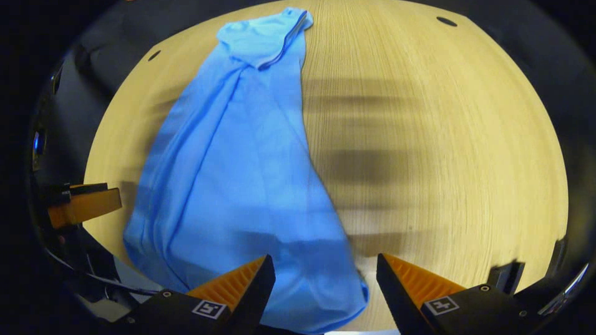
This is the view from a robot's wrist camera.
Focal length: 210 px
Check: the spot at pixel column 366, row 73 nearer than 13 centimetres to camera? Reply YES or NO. NO
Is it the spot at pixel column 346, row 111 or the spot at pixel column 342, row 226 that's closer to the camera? spot at pixel column 342, row 226
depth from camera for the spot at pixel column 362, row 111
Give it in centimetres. 19.9
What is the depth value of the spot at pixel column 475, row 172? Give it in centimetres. 14.9
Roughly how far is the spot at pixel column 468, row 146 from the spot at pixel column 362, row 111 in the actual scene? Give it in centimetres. 13.1
